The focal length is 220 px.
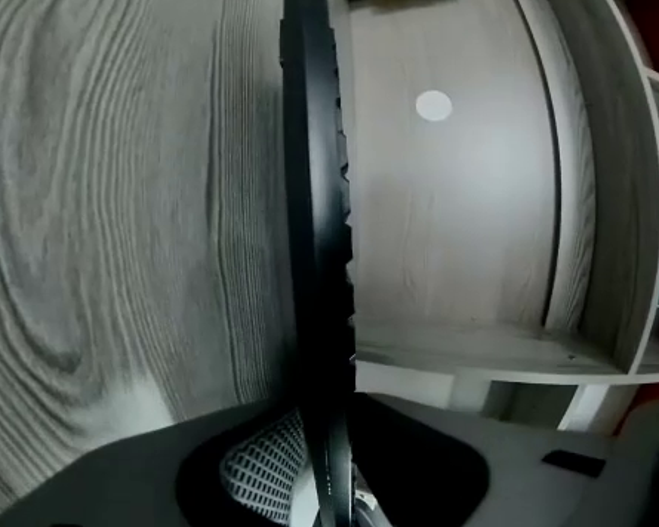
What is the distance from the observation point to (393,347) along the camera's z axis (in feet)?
0.814

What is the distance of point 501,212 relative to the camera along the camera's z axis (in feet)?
0.843

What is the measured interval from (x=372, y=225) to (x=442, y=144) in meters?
0.150

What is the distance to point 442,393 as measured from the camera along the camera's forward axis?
0.314 m

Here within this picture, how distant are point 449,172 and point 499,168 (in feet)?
0.225

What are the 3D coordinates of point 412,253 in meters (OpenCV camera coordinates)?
(0.118, -0.015, 0.309)

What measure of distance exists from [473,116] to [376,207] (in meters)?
0.189

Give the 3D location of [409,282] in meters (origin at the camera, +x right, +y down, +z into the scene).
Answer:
(0.116, 0.026, 0.315)

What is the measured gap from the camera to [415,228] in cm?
30.5

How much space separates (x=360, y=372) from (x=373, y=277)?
0.573ft

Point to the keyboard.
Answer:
[319,210]

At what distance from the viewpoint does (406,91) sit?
0.279 metres

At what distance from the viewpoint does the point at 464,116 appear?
25.6 centimetres

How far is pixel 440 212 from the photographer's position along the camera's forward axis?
0.947 feet

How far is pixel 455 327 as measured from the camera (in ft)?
0.927
